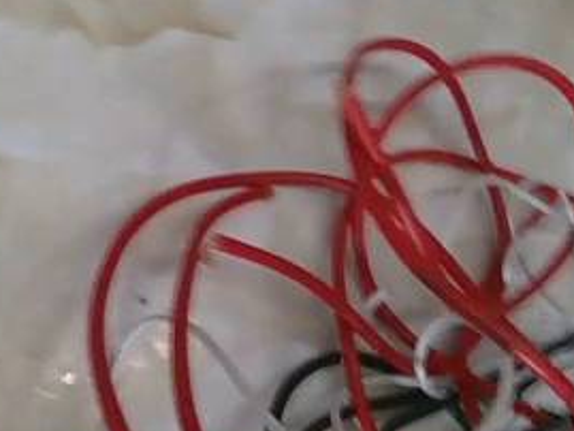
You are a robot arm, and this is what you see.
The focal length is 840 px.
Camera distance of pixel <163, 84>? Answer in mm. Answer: 185 mm.
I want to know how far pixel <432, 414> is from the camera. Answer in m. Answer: 0.203 m.
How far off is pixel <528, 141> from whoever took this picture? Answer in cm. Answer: 25.1 cm.
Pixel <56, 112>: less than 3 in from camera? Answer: No.
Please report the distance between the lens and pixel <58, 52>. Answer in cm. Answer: 17.3 cm.
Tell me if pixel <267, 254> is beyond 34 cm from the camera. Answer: No.
